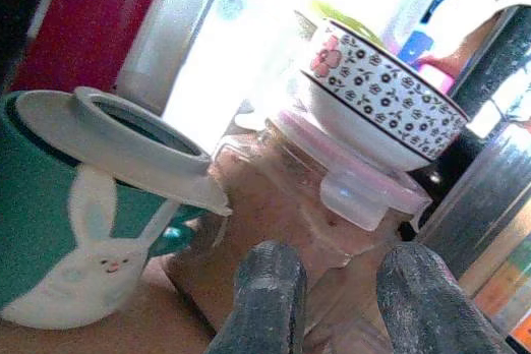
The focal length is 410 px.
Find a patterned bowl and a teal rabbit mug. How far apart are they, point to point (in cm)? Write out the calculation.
Patterned bowl: at (367, 99), depth ≈ 20.8 cm
Teal rabbit mug: at (90, 185), depth ≈ 15.9 cm
Offset in the image plane ≈ 12.5 cm
Depth offset = 20.8 - 15.9 = 4.9 cm
Distance = √(offset in the image plane² + depth offset²) = √(12.5² + 4.9²) = 13.4 cm
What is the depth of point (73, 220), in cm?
16.4
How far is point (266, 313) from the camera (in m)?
0.070
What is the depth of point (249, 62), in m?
0.265
